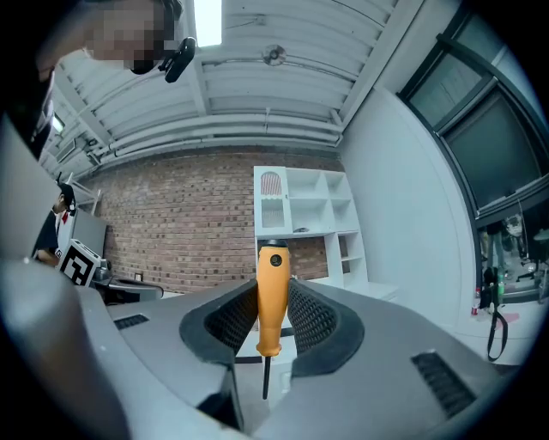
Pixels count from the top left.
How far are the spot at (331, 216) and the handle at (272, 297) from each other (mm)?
1183 mm.

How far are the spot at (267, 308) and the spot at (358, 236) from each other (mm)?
1335 mm.

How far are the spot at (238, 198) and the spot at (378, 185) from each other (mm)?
1523 mm.

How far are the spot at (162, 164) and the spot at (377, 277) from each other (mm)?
2999 mm.

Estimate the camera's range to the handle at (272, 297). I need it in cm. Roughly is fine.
10 cm.

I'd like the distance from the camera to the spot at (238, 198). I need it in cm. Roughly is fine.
139 cm.

